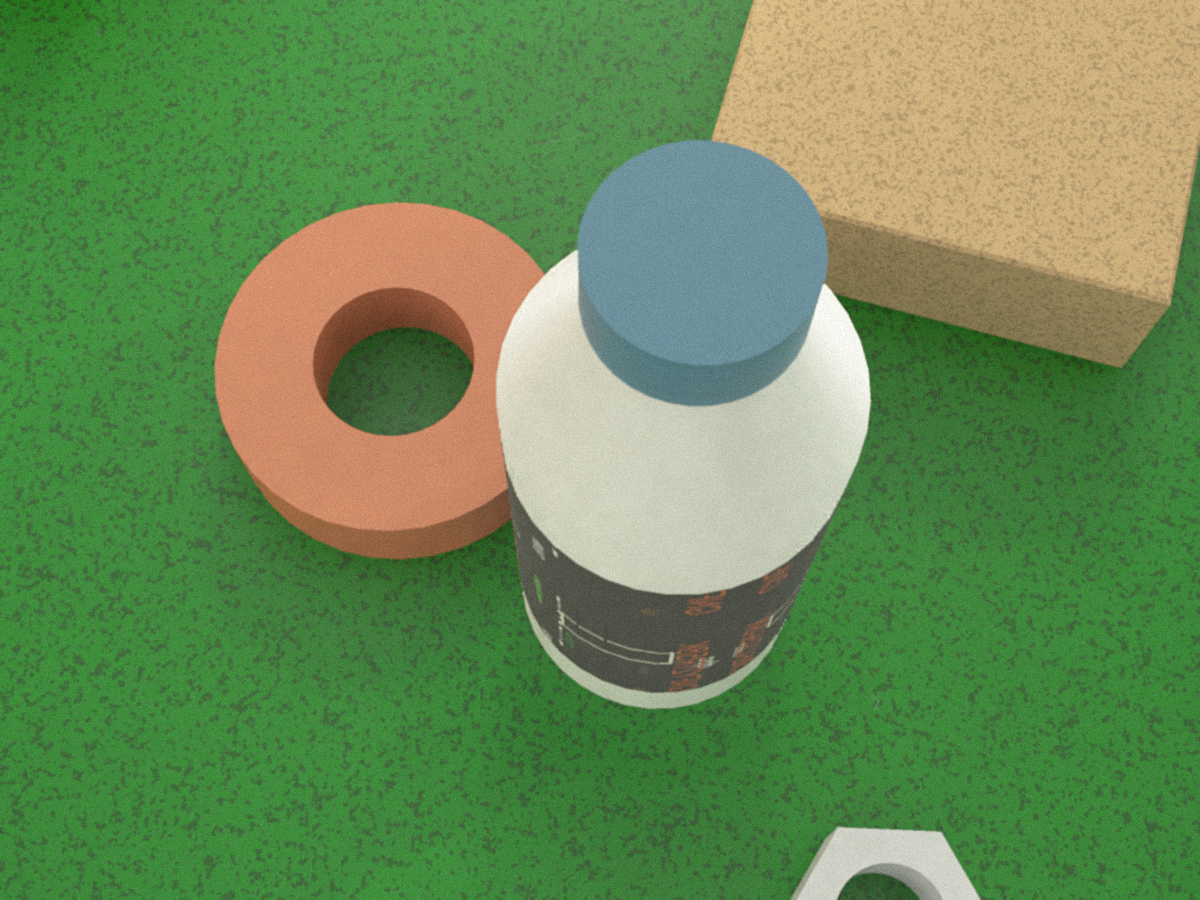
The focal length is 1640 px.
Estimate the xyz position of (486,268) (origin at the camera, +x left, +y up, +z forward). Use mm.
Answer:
(23, 37, 331)

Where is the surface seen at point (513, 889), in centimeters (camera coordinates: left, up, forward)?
(1.6, -8.2, 30.8)

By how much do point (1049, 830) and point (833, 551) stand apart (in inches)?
2.65

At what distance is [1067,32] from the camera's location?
33.6cm

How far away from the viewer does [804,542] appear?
0.787 ft

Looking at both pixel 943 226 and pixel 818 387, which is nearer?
pixel 818 387

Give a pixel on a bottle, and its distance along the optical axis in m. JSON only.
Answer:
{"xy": [678, 424], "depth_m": 0.209}

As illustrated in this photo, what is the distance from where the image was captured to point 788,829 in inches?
12.28

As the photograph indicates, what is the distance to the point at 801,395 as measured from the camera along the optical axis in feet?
0.704

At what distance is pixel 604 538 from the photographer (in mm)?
227

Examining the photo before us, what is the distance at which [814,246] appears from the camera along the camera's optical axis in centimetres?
19.6

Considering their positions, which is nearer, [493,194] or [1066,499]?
[1066,499]

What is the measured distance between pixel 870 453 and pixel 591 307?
0.509 feet

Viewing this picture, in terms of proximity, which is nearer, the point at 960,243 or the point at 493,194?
the point at 960,243

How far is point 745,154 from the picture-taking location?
0.658 feet

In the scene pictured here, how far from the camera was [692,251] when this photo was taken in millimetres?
196

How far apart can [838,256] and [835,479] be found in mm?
115

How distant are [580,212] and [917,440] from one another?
0.287 feet
